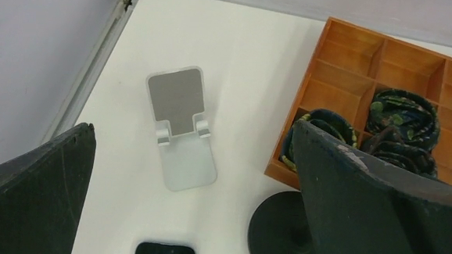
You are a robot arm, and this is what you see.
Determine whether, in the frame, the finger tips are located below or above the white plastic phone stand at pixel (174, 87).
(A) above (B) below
B
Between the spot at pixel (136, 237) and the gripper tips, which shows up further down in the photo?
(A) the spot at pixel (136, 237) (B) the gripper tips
A
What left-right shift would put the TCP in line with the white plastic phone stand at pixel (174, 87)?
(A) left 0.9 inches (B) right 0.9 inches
A
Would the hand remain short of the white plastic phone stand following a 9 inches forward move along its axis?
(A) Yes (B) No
B
